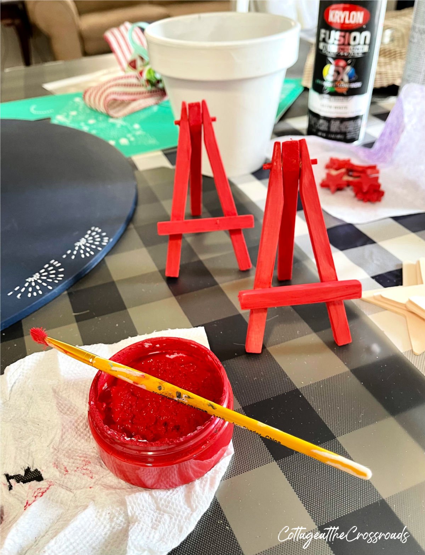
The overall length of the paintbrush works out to 16.2 cm.
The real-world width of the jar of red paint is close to 7.2 cm.
